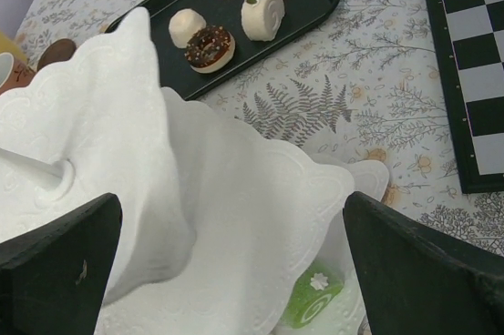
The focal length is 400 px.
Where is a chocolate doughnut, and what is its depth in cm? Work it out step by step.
Pixel: (210, 50)
Endpoints: (188, 63), (231, 34)
Size in the image = sqrt((231 - 188)**2 + (63 - 34)**2) = 52 px
Real size ~ 6.7 cm
Distance from the camera = focal length * real size / size in the image = 400 * 6.7 / 52 = 51.5 cm
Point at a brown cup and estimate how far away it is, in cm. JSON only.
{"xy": [6, 75], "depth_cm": 59.5}
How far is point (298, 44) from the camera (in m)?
0.498
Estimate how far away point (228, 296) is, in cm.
23.8
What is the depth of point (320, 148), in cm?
42.5
